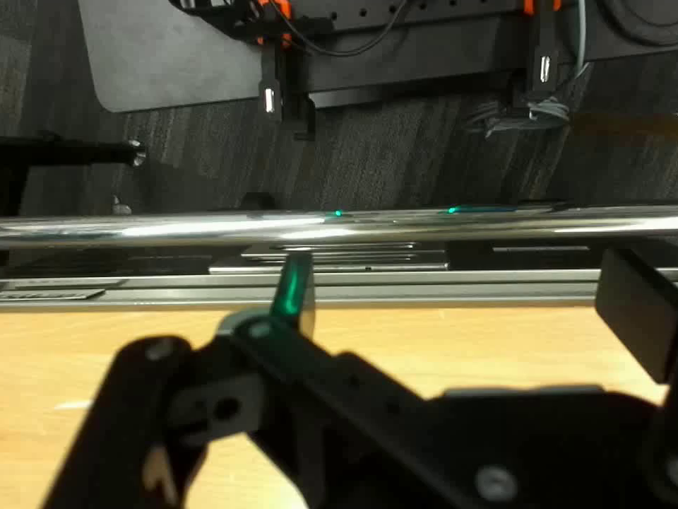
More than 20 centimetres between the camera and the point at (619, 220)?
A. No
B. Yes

B

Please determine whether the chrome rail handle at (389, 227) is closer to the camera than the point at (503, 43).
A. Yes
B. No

A

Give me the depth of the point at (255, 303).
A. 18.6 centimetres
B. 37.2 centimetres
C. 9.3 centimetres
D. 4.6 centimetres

B

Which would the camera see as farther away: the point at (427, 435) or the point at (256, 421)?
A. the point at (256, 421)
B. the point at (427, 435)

A

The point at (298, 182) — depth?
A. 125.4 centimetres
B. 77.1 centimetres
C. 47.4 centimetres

A

